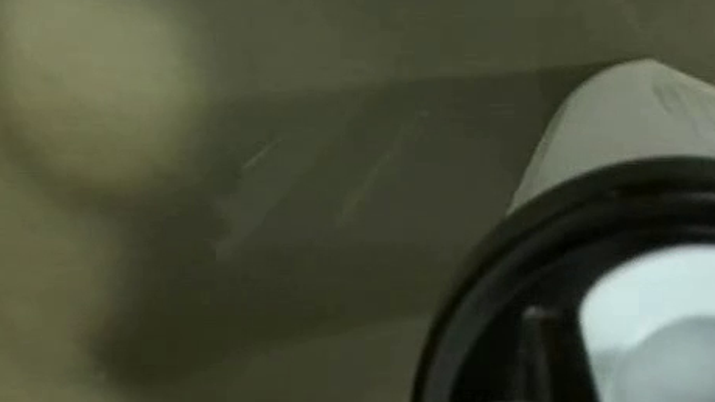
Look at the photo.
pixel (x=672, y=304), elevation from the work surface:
20.5cm.
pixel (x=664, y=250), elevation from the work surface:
19.9cm.
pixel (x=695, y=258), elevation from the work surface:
20.2cm.
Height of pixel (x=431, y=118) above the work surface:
0.0cm.
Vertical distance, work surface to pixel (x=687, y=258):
20.2cm.
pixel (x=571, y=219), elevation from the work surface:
19.0cm.
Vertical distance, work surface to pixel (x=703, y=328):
20.5cm.
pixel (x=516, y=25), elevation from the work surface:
0.0cm.
